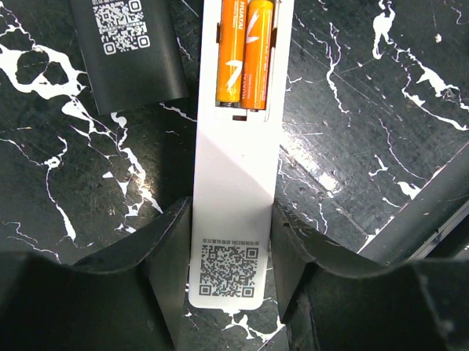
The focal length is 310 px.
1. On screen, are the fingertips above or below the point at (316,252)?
In the photo, the fingertips are above the point at (316,252).
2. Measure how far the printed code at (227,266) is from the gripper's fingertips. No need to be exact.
3 cm from the fingertips.
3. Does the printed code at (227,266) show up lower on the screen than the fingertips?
Yes.
